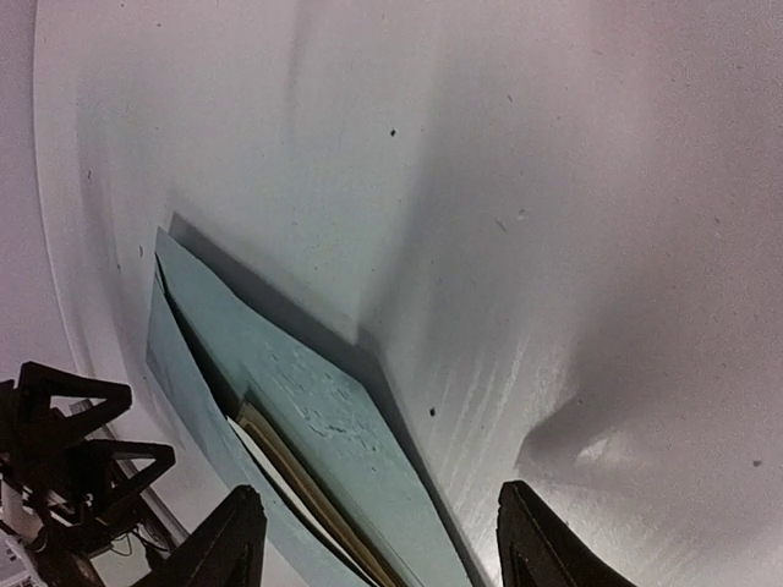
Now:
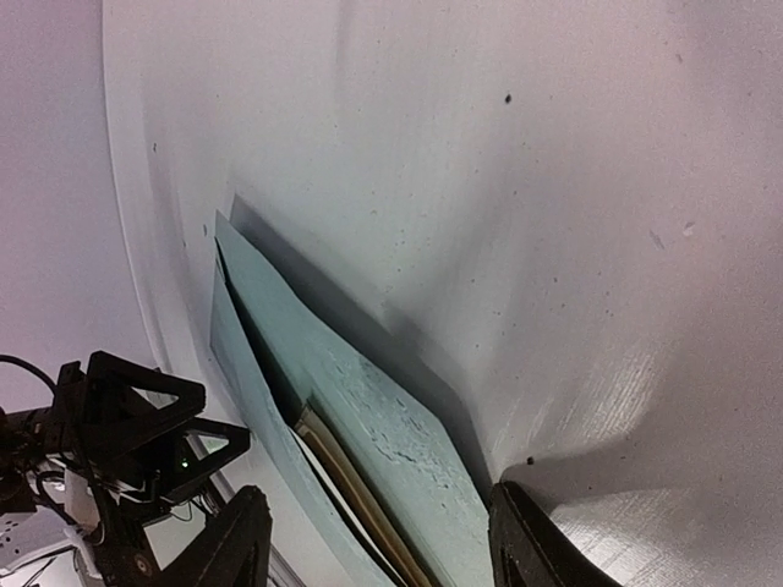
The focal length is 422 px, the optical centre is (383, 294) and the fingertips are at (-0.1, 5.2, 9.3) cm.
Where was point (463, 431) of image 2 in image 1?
[381, 391]
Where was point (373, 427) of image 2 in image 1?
[306, 407]
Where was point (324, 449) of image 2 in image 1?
[263, 438]
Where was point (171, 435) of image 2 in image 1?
[101, 455]
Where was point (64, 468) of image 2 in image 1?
[1, 482]
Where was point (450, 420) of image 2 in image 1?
[370, 383]
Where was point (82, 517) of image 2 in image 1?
[21, 528]
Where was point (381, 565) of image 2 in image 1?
[325, 544]
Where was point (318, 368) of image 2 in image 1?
[254, 360]
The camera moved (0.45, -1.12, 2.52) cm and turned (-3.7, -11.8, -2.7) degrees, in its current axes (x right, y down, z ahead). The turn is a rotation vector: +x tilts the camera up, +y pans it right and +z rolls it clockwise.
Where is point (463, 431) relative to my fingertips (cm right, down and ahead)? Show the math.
Match in image 1: (381, 391)
Lens distortion: small
Corrected for the turn = (381, 391) rotated by (3.7, 11.8, 2.7) degrees = (465, 366)
Parallax in y = 366 − 431 = -65 px
Pixels from centre = 366 − 294 = 72 px
Depth = (focal length × move down − pixels from centre × move ahead) / parallax = (422 × (-1.12) − 72 × 2.52) / (-65) = (-472.64 − 181.44) / (-65) = -654.08 / (-65) = 10.1 cm
Right of the camera = (x − centre x) × depth / focal length = (463 − 383) × 10.1 / 422 = 1.9 cm
Down from the camera = (y − centre y) × depth / focal length = (431 − 294) × 10.1 / 422 = 3.3 cm
Offset = (right, down, depth) − fingertips = (1.9, 3.3, 10.1) − (-0.1, 5.2, 9.3) = (2.0, -1.9, 0.8) cm
Between the fingers? maybe
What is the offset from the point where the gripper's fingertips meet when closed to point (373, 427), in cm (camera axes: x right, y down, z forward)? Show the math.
Match in image 1: (306, 407)
Lens distortion: small
Corrected for the turn = (306, 407) rotated by (3.7, 11.8, 2.7) degrees = (390, 375)
Parallax in y = 375 − 427 = -52 px
Pixels from centre = 375 − 294 = 81 px
Depth = (focal length × move down − pixels from centre × move ahead) / parallax = (422 × (-1.12) − 81 × 2.52) / (-52) = (-472.64 − 204.12) / (-52) = -676.76 / (-52) = 13.0 cm
Right of the camera ≈ -0.3 cm
Down from the camera ≈ 4.3 cm
Offset = (right, down, depth) − fingertips = (-0.3, 4.3, 13.0) − (-0.1, 5.2, 9.3) = (-0.2, -0.9, 3.7) cm
Between the fingers? no
